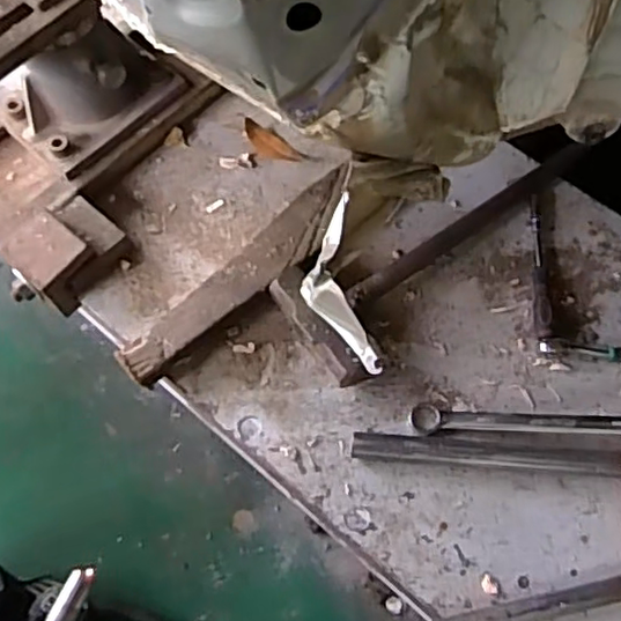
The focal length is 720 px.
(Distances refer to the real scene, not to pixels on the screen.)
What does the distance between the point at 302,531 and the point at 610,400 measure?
642 millimetres

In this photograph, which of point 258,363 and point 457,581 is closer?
point 457,581

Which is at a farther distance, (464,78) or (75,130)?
(75,130)

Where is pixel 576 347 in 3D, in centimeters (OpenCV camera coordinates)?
(29.0, 4.1, 76.5)

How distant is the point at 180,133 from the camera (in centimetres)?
92.1

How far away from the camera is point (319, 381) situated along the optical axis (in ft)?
2.558

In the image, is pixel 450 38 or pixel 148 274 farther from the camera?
pixel 148 274

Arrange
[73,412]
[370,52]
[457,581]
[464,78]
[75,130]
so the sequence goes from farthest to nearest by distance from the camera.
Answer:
1. [73,412]
2. [75,130]
3. [457,581]
4. [464,78]
5. [370,52]

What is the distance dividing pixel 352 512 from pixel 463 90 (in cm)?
44.2

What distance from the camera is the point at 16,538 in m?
1.239

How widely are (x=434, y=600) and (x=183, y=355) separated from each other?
1.173ft

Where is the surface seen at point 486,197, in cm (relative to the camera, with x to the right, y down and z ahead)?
(21.5, -13.9, 86.1)

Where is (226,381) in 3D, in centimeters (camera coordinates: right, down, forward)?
(-9.0, 7.5, 78.9)

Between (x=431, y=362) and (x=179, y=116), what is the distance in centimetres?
44.5

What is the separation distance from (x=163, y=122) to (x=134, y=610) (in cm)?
77.5

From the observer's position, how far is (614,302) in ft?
2.622

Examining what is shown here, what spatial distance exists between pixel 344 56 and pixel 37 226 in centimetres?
51.0

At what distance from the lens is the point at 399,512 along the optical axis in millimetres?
725

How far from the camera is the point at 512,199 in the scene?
85.2cm

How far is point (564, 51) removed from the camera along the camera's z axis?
0.379 m

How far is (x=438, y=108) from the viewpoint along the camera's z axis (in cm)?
45.8

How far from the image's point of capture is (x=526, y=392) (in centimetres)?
76.3

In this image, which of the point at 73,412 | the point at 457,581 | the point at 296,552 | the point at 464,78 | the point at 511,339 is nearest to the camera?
the point at 464,78
